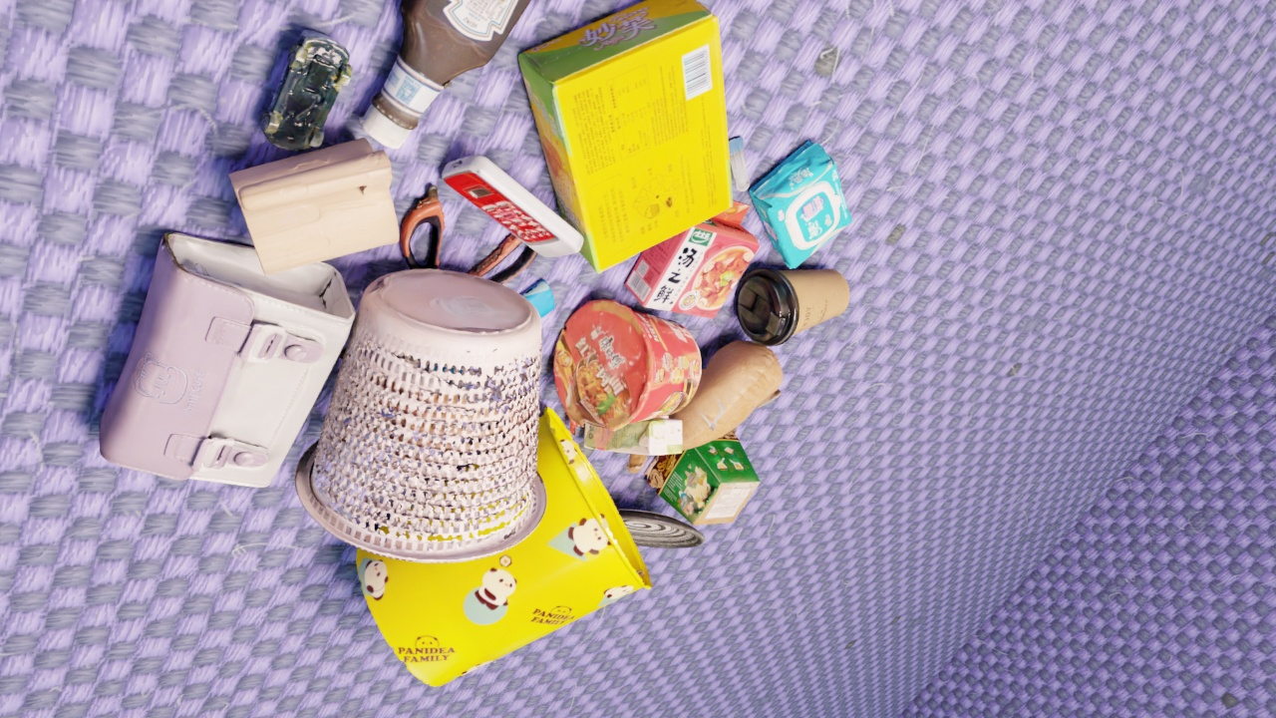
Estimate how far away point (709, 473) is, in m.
1.177
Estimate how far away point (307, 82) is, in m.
0.647
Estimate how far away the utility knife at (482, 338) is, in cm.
92.3
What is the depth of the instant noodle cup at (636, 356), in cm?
98.4
